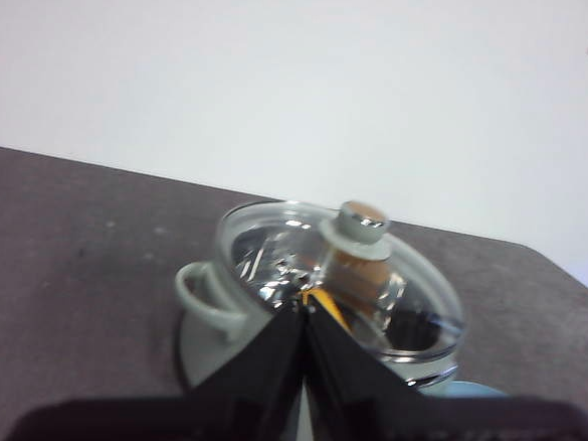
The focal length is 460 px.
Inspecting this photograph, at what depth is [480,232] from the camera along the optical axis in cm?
111.9

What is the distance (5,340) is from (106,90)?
18.24 inches

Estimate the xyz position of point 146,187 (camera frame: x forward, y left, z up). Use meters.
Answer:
(0.763, 0.245, 0.054)

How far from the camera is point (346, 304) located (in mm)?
496

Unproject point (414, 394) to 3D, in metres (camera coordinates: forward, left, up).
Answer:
(0.077, -0.020, -0.029)

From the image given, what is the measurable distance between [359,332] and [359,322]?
0.035 ft

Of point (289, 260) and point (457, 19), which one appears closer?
point (289, 260)

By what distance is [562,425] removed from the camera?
5.3cm

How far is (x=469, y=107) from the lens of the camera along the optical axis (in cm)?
92.9

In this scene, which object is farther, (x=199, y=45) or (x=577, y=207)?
(x=577, y=207)

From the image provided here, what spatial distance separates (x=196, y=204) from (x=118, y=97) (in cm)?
21.3

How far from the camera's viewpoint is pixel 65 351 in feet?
1.34

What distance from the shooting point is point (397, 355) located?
0.32m

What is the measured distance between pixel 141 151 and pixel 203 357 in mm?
531

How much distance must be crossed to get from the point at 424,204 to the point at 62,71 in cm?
75.1

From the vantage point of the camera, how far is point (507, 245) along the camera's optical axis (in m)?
1.13

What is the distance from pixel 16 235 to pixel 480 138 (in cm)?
86.7

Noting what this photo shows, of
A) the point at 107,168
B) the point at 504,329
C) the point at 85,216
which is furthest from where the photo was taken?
the point at 107,168

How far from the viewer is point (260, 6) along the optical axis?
0.74 m

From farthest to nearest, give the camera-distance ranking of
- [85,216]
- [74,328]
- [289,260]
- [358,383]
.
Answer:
1. [85,216]
2. [289,260]
3. [74,328]
4. [358,383]

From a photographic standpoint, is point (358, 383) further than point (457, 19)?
No

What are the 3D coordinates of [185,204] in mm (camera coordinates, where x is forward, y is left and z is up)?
(754, 178, 26)

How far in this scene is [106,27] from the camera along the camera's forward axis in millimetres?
693
